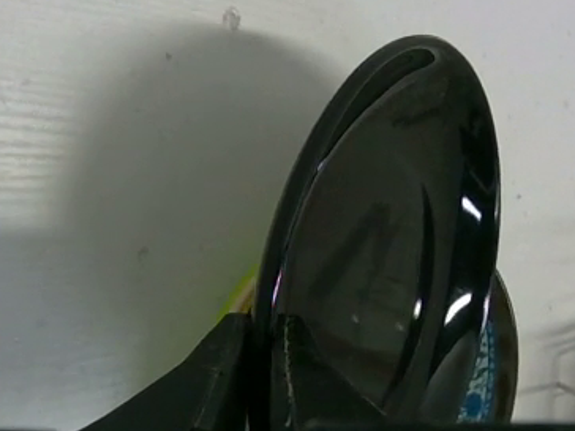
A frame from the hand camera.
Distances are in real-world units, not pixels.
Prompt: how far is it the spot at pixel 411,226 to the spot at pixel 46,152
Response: Looks like 111 millimeters.

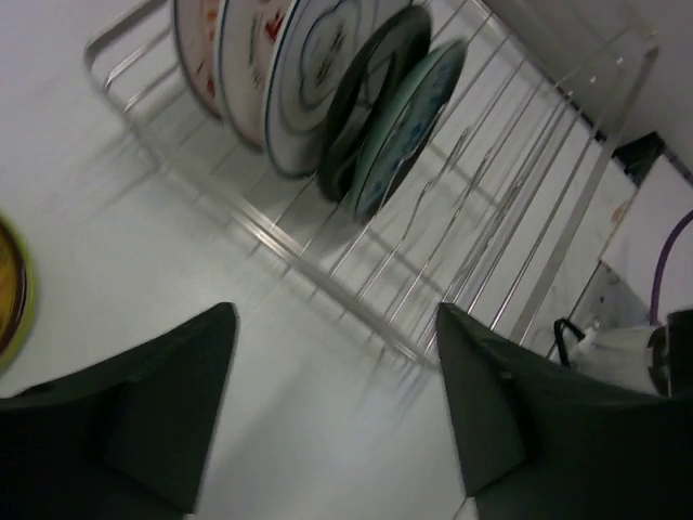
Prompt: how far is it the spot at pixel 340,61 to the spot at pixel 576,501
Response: Looks like 303 millimeters.

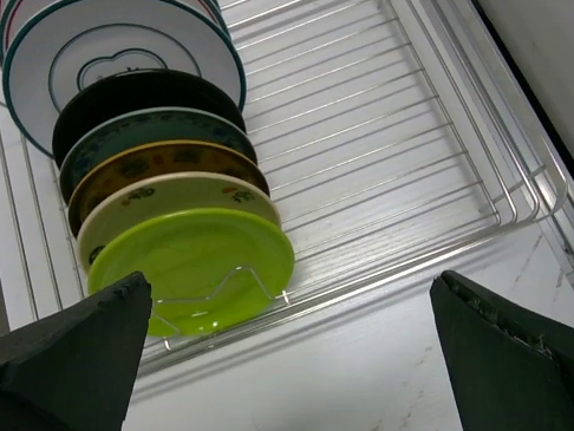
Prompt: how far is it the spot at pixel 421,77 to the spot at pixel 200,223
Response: Looks like 274 millimeters.

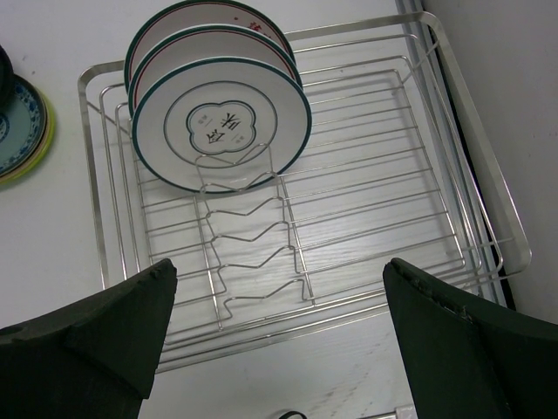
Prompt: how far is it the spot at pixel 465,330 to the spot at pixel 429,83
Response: Looks like 489 millimeters.

